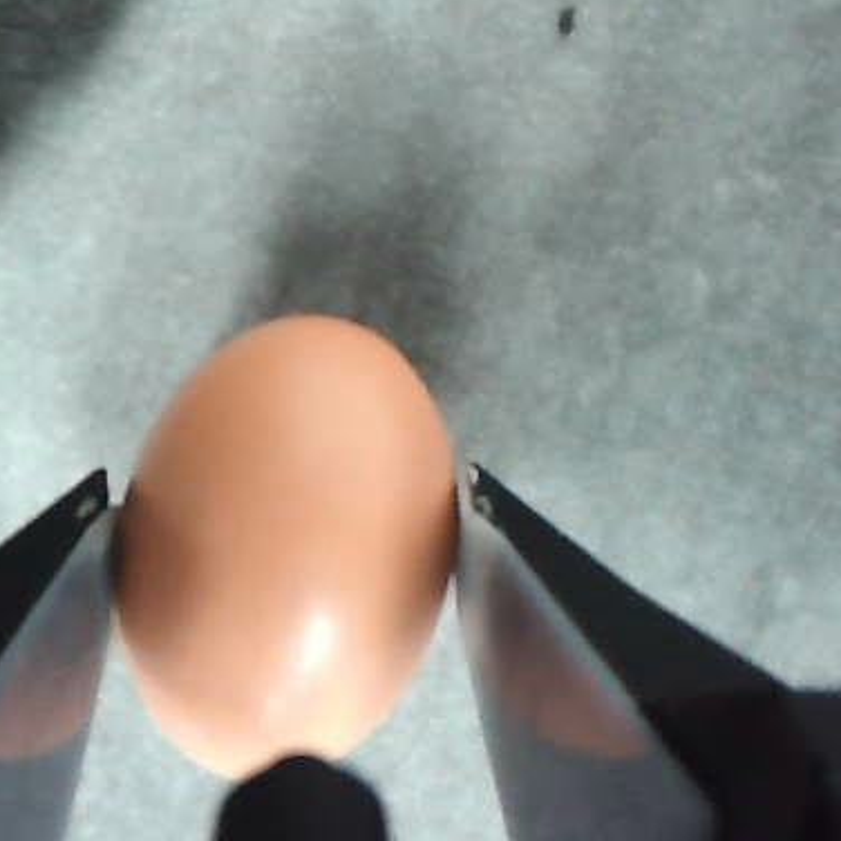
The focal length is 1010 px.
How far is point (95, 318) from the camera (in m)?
0.16
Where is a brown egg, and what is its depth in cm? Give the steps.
Pixel: (285, 544)
Edge pixels: (117, 545), (455, 545)
Size in the image = 455 − 117 = 338 px
Real size ≈ 4.0 cm
Distance = focal length × real size ÷ size in the image = 1010 × 4.0 ÷ 338 = 12.0 cm
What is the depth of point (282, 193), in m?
0.15
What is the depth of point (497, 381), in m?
0.15
